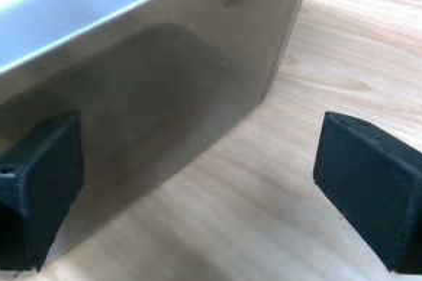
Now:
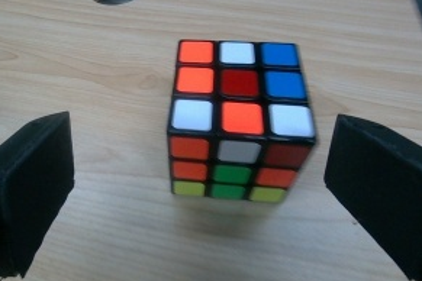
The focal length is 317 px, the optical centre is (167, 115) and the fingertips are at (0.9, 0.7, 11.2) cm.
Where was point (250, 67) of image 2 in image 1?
out of view
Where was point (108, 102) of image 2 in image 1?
[413, 66]
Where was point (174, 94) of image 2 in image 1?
out of view
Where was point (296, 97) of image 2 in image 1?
out of view
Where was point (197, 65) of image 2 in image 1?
out of view
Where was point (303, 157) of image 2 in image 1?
out of view
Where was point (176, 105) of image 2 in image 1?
out of view
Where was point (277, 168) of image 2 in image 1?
out of view
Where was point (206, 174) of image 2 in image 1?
out of view
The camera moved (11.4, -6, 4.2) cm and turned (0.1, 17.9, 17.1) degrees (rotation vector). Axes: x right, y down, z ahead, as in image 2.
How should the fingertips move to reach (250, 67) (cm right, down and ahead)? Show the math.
In image 1: out of view, so can't triangulate
Estimated depth ≈ 14.0 cm
Right of the camera = (x − centre x) × depth / focal length = (250 − 167) × 14.0 / 317 = 3.7 cm
Down from the camera = (y − centre y) × depth / focal length = (67 − 115) × 14.0 / 317 = -2.1 cm
From the fingertips = (right, down, depth) − fingertips = (3.7, -2.1, 14.0) − (0.9, 0.7, 11.2) = (2.8, -2.8, 2.8) cm
Between the fingers? no
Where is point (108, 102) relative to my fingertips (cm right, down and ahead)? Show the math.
In image 1: (413, 66)
Lens distortion: small
Without the rotation = (413, 66) rotated by (-0.1, -17.9, -17.1) degrees = (263, 28)
Shift in x = 263 − 108 = 155 px
Pixels from centre = 263 − 167 = 96 px
Depth = (focal length × move right − pixels from centre × move ahead) / shift = (317 × 11.4 − 96 × 4.2) / 155 = (3613.8 − 403.2) / 155 = 3210.6 / 155 = 20.7 cm
Right of the camera = (x − centre x) × depth / focal length = (108 − 167) × 20.7 / 317 = -3.9 cm
Down from the camera = (y − centre y) × depth / focal length = (102 − 115) × 20.7 / 317 = -0.8 cm
From the fingertips = (right, down, depth) − fingertips = (-3.9, -0.8, 20.7) − (0.9, 0.7, 11.2) = (-4.8, -1.5, 9.5) cm
Between the fingers? no
